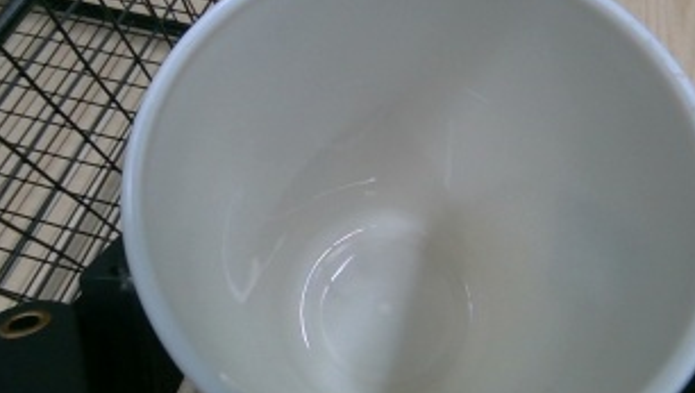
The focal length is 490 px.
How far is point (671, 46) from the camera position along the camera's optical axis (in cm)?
21.8

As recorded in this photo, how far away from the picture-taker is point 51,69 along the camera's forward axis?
0.220 meters

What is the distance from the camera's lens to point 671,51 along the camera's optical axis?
8.52 inches

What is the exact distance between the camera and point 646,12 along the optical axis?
227mm

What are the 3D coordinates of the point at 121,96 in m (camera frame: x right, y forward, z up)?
(-0.098, 0.212, 0.043)

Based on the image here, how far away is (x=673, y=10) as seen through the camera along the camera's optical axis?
0.227m

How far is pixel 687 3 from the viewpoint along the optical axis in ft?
0.751

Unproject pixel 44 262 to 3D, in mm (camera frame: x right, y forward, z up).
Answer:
(-109, 177, -24)

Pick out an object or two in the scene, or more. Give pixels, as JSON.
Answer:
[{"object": "basket", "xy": [7, 76]}, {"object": "cup", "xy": [425, 203]}]

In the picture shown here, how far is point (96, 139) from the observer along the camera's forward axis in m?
0.201

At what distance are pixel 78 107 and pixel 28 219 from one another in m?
0.052

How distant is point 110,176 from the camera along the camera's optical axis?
0.193m
